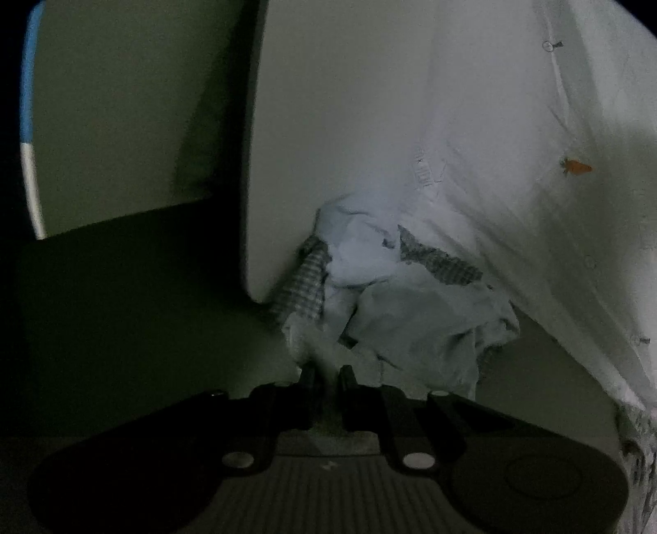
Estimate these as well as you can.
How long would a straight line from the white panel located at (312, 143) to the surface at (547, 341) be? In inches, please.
20.1 in
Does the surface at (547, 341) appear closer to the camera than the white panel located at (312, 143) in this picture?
No
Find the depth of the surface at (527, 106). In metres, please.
0.378 m
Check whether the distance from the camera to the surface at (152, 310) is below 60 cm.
Yes
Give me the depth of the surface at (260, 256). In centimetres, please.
29.2 cm
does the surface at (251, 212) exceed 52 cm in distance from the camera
No
